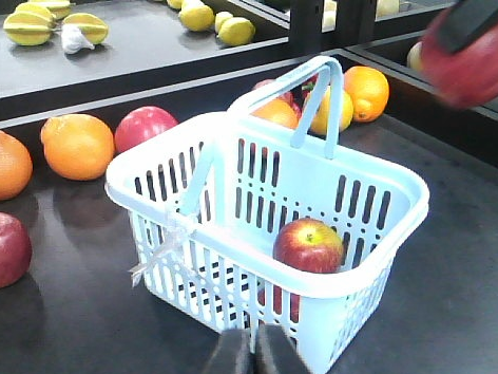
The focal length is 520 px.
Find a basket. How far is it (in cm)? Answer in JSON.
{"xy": [214, 250], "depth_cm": 41.5}
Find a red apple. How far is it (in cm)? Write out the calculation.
Position in the image: (308, 245)
Edge pixels: (277, 236), (343, 253)
Apparent size = √((343 − 277)² + (253 − 236)²) = 68 px
True size ≈ 7.1 cm
Depth = focal length × true size ÷ apparent size = 520 × 7.1 ÷ 68 = 54.3 cm
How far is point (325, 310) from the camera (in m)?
0.407
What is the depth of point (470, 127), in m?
0.828
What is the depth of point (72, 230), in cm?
66.7
